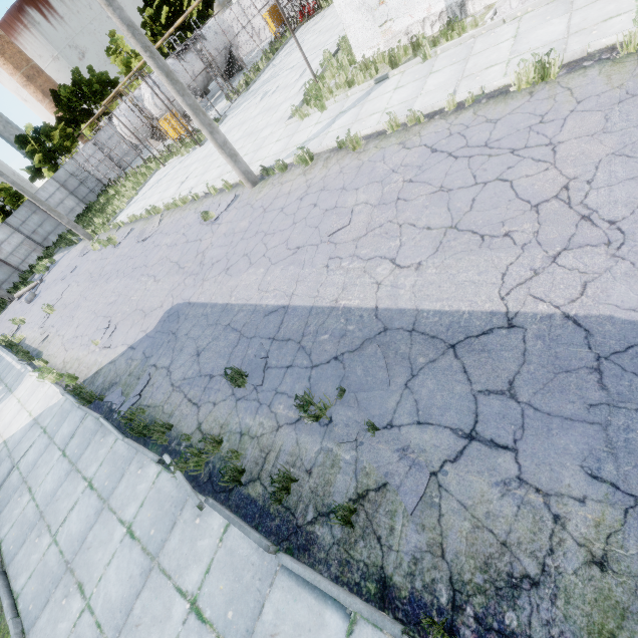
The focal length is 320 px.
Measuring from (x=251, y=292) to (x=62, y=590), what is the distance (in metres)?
6.02

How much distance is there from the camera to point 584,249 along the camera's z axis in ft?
12.5

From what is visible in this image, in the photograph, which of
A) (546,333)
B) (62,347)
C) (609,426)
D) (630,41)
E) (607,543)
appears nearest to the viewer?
(607,543)

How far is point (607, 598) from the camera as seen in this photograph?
2.32 metres

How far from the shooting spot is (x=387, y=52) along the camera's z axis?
1097 centimetres

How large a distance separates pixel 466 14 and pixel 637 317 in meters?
11.0

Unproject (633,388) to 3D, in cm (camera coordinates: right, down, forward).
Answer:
(284, 63, 289)

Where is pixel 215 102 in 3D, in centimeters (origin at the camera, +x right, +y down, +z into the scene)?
(-863, -1800, 2677)

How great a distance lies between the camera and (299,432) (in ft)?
14.8

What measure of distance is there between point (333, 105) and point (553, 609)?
43.1 feet

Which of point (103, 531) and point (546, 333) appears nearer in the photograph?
point (546, 333)

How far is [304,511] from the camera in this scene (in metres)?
3.86

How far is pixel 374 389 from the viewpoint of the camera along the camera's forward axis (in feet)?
14.0

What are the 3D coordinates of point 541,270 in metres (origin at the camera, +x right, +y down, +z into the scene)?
(2.75, -0.60, 3.95)

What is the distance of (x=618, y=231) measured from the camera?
3721 millimetres

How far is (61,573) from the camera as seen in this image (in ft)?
18.0

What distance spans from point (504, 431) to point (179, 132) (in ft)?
84.2

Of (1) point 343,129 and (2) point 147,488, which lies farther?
(1) point 343,129

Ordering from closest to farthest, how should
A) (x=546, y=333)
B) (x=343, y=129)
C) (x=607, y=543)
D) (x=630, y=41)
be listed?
(x=607, y=543) → (x=546, y=333) → (x=630, y=41) → (x=343, y=129)

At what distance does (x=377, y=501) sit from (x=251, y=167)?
12216 mm

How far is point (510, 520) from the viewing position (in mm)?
2837

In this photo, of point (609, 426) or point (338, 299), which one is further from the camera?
point (338, 299)

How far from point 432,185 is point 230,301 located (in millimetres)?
4943
